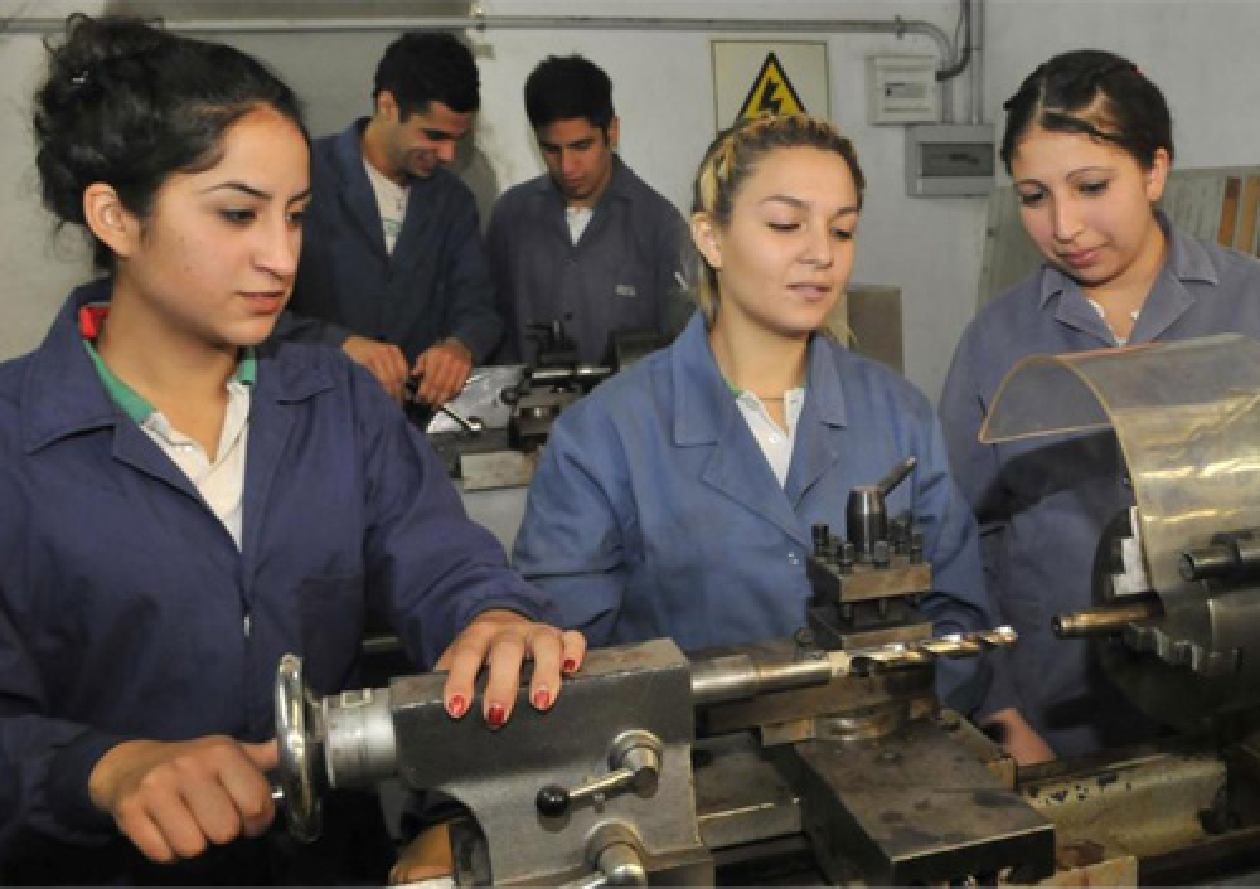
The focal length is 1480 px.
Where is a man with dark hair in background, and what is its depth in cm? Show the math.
Location: (401, 230)
Opposite edges: (394, 396), (412, 33)
Apparent span = sqrt((412 - 394)**2 + (396 - 33)**2) = 363 px
Physical span ~ 71.2 cm
Depth = focal length * physical span / apparent span = 1480 * 71.2 / 363 = 290.3 cm
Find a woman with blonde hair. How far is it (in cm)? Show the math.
Location: (747, 429)
Opposite edges: (696, 645), (822, 122)
Apparent span = sqrt((822 - 696)**2 + (645 - 122)**2) = 538 px
Physical span ~ 61.6 cm
Depth = focal length * physical span / apparent span = 1480 * 61.6 / 538 = 169.5 cm
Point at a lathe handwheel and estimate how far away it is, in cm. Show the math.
Location: (296, 751)
Opposite edges: (286, 656), (306, 842)
Apparent span = sqrt((306 - 286)**2 + (842 - 656)**2) = 187 px
Physical span ~ 13.8 cm
Depth = focal length * physical span / apparent span = 1480 * 13.8 / 187 = 109.2 cm
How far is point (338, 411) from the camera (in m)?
1.546
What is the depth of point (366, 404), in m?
1.576
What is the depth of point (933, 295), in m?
4.180
